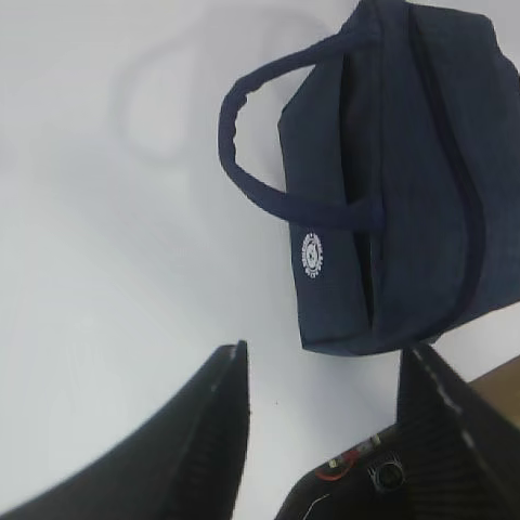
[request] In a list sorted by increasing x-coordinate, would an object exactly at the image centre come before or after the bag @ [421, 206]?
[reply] before
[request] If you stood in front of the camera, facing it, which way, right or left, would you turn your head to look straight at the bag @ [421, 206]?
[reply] left
